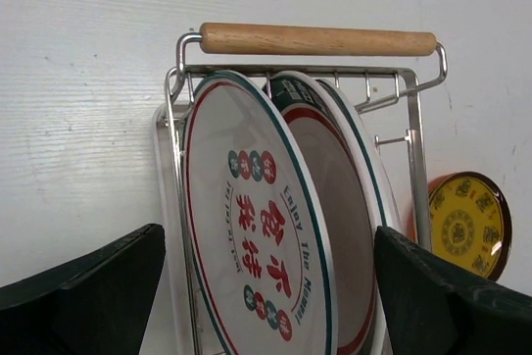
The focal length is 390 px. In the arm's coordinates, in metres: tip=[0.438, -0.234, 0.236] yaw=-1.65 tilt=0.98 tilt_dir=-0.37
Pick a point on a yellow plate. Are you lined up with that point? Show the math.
Yellow plate: at (469, 212)
Spot straight below the gripper: (191, 218)
Error right in the image ≈ 0.342 m
Error up in the image ≈ 0.002 m
Image right, in the arm's axes = (cos(yaw), sin(yaw)) = (cos(-1.65), sin(-1.65)) = (-0.079, -0.997)
Image up, in the arm's axes = (-sin(yaw), cos(yaw)) = (0.997, -0.079)
Move = error right × image right + error up × image up = 0.342 × (-0.079, -0.997) + 0.002 × (0.997, -0.079) = (-0.025, -0.341) m
Target = tip + move = (0.438, -0.234) + (-0.025, -0.341) = (0.413, -0.575) m
Distance to move = √((-0.025)² + (-0.341)²) = 0.342 m
Lined up (within 0.02 m)? 0.342 ≥ 0.02, so no
